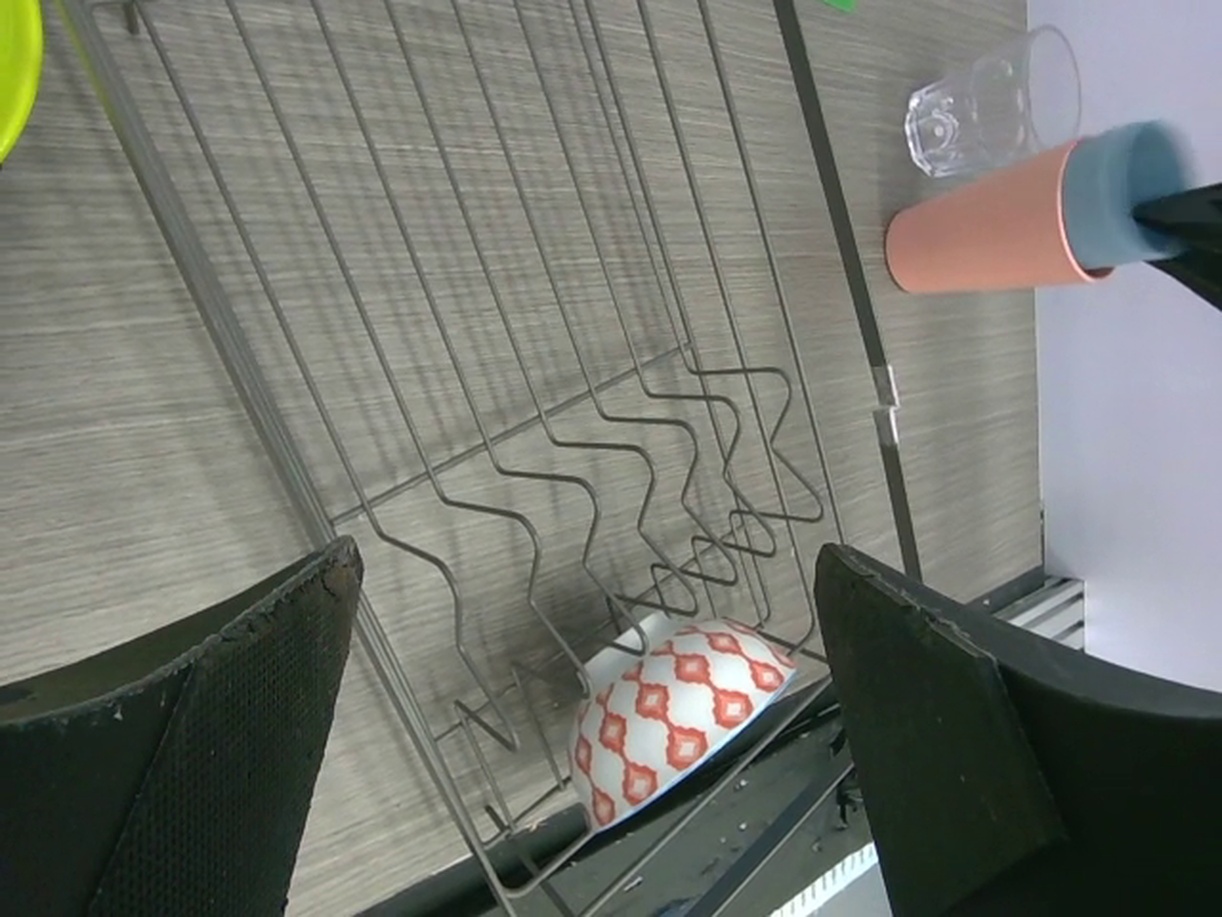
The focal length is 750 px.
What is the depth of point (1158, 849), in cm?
6.2
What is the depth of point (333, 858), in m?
0.32
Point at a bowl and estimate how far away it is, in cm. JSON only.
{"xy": [659, 711], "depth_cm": 29.0}
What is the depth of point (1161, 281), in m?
0.66
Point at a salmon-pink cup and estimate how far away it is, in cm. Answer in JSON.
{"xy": [990, 234], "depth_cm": 46.5}
